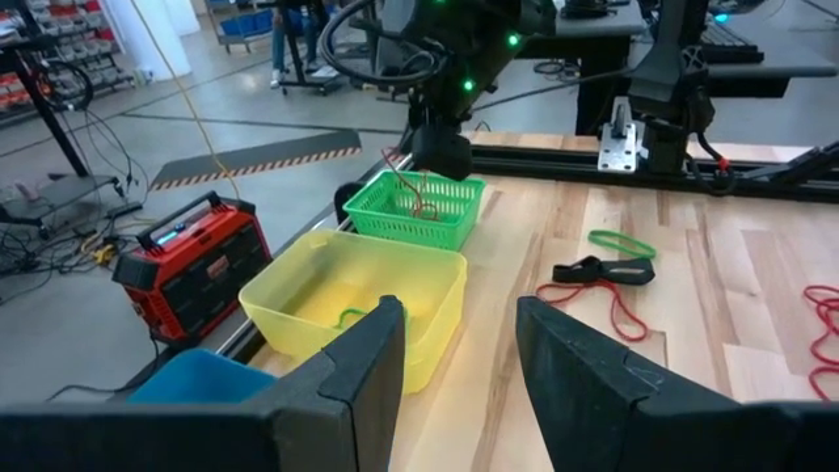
If the hand sits mid-frame, which side of it, right or left, has less room to spare because of the blue bin at (x=199, y=378)?
a: right
b: left
b
Viewed in portrait after a clockwise quarter-turn, does the blue bin at (x=199, y=378) lie toward the bottom or top?
a: top
b: bottom
a
